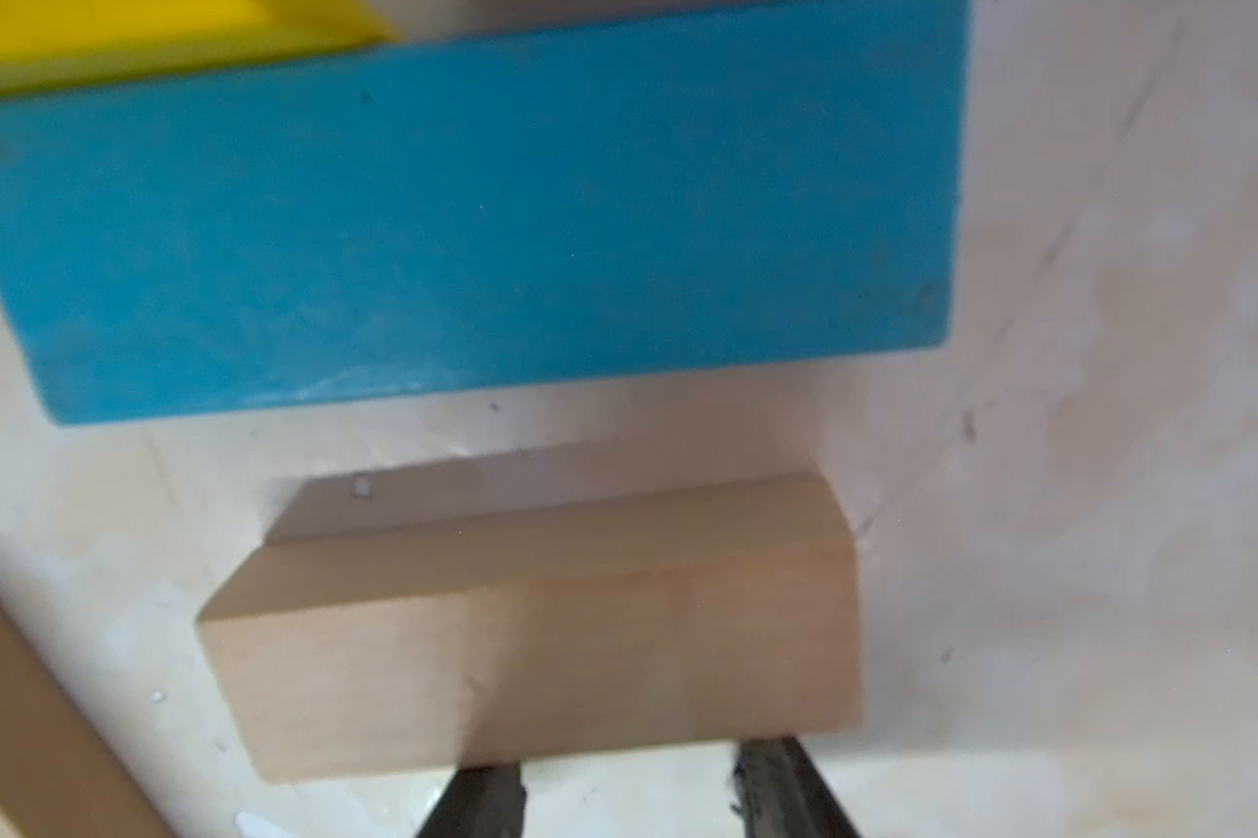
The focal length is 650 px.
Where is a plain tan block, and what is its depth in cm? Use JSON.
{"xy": [662, 616], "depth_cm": 7.3}
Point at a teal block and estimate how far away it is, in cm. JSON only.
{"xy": [662, 192], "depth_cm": 5.8}
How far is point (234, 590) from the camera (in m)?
0.079
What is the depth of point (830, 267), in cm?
6.0
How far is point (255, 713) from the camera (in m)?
0.079
